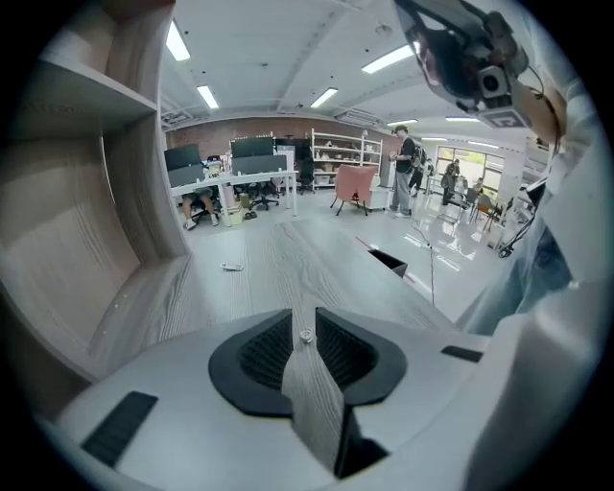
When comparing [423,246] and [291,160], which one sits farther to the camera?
[291,160]

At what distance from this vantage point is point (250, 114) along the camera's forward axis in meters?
3.264

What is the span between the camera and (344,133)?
439.2 cm

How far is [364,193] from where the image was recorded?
2.291 m

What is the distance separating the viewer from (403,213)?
2.514 m

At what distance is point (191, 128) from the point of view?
2.871m

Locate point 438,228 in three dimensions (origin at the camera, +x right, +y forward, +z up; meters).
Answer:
(2.359, 2.027, 0.239)

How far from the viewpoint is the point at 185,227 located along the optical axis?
2088 mm

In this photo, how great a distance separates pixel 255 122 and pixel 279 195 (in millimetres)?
2412

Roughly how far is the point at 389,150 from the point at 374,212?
186.31 inches

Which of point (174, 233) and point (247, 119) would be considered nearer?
point (174, 233)

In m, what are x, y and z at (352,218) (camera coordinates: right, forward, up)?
(0.811, 2.409, 0.414)

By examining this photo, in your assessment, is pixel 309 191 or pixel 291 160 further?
pixel 309 191

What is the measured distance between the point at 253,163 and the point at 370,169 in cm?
176.1

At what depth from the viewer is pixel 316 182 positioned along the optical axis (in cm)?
459.5

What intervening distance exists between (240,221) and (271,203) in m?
1.163

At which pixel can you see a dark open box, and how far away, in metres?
(389,258), 0.297 metres

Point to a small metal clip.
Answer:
(231,267)

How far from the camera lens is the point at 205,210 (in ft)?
7.710
